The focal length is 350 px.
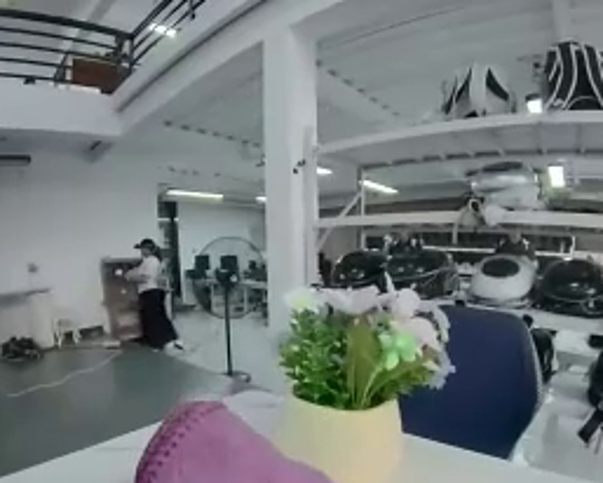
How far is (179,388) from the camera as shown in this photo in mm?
2604

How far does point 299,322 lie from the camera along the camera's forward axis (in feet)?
1.007

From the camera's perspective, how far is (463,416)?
0.806 metres

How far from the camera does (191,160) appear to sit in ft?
18.271

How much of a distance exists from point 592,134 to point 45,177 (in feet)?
17.747

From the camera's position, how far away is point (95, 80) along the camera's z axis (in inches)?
150.56

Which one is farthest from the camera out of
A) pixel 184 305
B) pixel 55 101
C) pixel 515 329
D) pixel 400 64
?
pixel 184 305

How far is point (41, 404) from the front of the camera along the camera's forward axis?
2129 mm

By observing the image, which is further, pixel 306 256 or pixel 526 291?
pixel 306 256

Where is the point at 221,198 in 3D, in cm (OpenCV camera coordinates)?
(-134.0, -76.1, 613.5)

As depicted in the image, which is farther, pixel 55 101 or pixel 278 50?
pixel 55 101

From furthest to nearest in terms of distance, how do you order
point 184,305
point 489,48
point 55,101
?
point 184,305 → point 55,101 → point 489,48

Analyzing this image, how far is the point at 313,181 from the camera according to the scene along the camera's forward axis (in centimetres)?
220.1

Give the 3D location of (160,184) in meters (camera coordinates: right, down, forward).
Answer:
(-2.152, -0.956, 5.472)

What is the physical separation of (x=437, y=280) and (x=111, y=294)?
458.1cm

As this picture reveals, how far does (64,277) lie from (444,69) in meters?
4.884

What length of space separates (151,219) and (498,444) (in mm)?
5434

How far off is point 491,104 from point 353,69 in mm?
1825

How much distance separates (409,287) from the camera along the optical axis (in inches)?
65.20

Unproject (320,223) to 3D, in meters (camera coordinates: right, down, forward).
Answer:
(0.109, -0.105, 2.126)

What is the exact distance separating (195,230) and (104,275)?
5.404 ft

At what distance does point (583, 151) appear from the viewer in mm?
1644

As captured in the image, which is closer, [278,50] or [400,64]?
[278,50]
